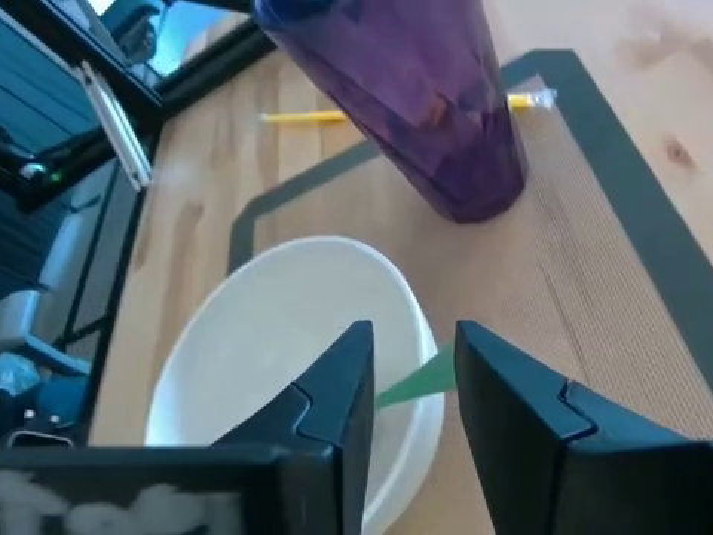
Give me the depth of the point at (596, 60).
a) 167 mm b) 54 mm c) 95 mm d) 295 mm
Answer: d
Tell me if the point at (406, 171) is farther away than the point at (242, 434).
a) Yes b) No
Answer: a
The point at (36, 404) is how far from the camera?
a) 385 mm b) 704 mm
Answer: b
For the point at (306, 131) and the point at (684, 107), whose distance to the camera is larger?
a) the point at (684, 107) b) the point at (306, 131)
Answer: b
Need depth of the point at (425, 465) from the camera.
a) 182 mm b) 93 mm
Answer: a
